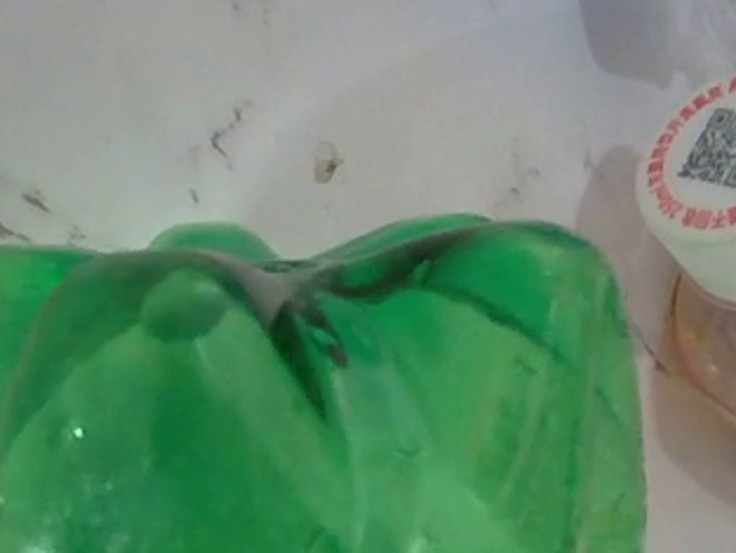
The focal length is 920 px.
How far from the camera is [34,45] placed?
0.095 meters

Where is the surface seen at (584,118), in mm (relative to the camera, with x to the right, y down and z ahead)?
(35, -26, 157)

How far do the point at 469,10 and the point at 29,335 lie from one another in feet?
0.299

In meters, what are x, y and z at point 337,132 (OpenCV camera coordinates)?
(-0.004, -0.019, 0.122)

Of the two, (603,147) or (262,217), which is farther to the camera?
(603,147)

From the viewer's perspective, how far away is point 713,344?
0.517 feet

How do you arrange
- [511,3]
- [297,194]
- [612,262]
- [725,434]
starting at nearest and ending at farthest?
1. [297,194]
2. [511,3]
3. [612,262]
4. [725,434]

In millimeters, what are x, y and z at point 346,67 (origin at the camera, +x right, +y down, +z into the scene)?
(-3, -27, 123)

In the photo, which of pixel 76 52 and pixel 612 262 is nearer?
pixel 76 52

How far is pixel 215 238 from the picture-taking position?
107mm

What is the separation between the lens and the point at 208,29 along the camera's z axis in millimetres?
109

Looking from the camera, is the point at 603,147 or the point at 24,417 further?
the point at 603,147

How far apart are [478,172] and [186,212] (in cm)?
5.1

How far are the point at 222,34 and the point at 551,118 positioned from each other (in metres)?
0.062

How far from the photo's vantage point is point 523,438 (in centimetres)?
7.0

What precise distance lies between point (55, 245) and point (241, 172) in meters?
0.026

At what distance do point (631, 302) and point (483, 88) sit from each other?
5.2 cm

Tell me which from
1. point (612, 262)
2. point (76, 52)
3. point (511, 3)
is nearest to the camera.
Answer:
point (76, 52)

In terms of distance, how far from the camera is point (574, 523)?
73mm

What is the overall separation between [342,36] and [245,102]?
0.018 metres

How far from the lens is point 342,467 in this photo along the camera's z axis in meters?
0.065

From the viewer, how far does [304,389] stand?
65 millimetres

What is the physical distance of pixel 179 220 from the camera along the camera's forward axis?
0.350 ft
